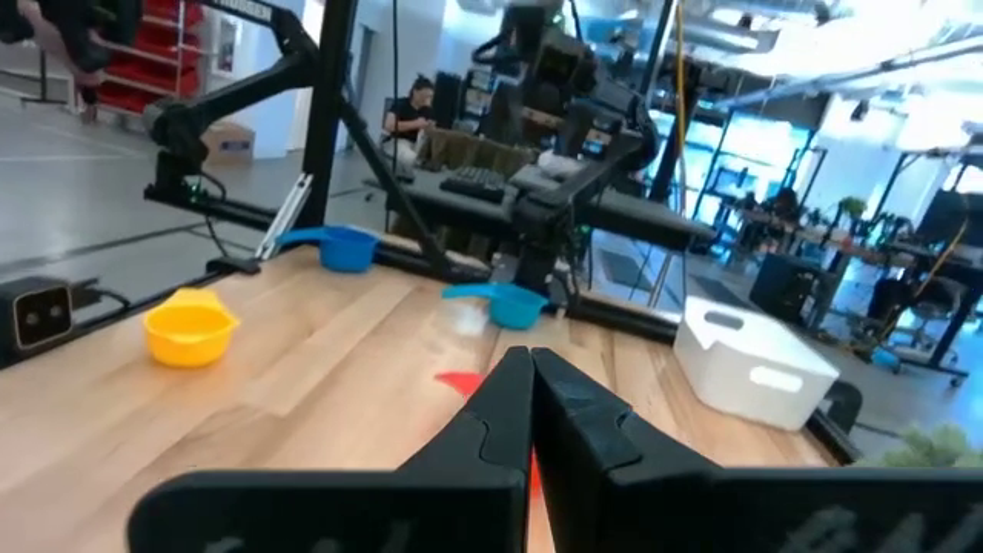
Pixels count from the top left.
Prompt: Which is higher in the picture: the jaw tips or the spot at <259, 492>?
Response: The jaw tips.

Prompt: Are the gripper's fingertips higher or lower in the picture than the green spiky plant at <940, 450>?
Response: Higher.

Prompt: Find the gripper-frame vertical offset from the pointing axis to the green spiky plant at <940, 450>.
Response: 0.156 metres down.

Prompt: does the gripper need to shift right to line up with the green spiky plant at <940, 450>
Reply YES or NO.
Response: YES.

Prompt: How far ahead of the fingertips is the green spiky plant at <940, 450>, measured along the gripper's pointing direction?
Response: 0.159 metres.

